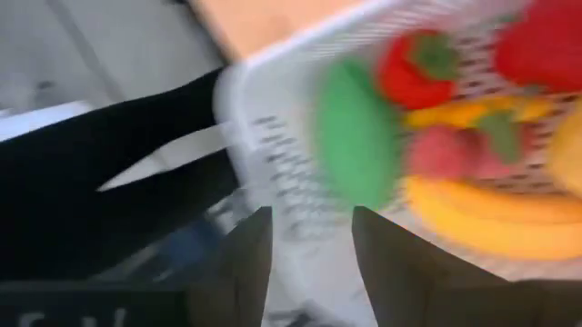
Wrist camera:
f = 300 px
[request] Is 0.05 m more than the distance from the fingertips to the yellow banana located at (473, 222)?
[reply] No.
